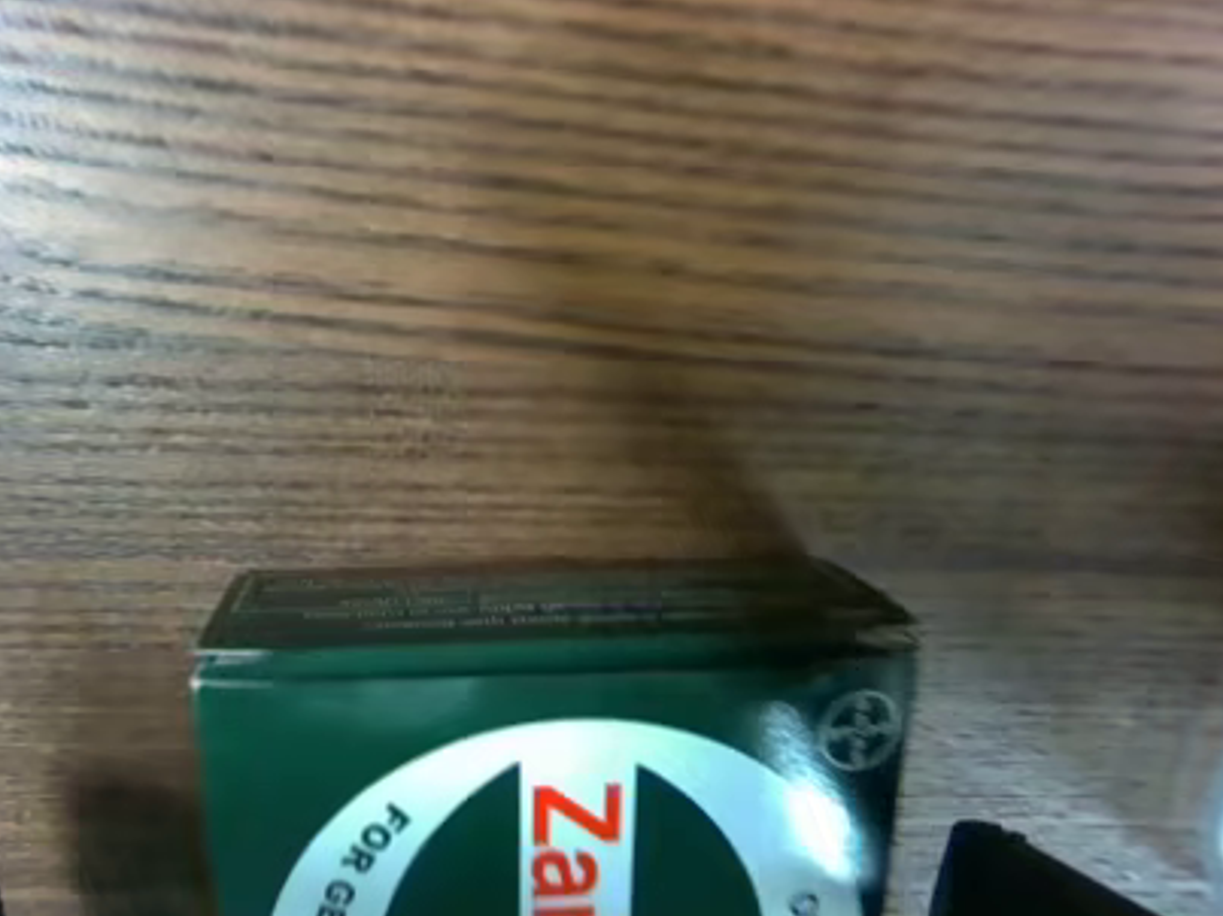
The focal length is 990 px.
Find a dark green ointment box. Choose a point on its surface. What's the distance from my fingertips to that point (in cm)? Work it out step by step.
Where the fingertips would meet: at (461, 869), depth ≈ 9.5 cm
Dark green ointment box: at (550, 762), depth ≈ 8.2 cm
Forward = object depth - fingertip depth = 8.2 - 9.5 = -1.3 cm
Right of the fingertips ≈ 0.8 cm
Down from the fingertips ≈ -1.4 cm
Distance = √(forward² + right² + down²) = √((-1.3)² + 0.8² + (-1.4)²) = 2.1 cm
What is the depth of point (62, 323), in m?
0.10
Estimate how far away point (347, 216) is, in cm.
9.6
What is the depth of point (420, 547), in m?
0.10
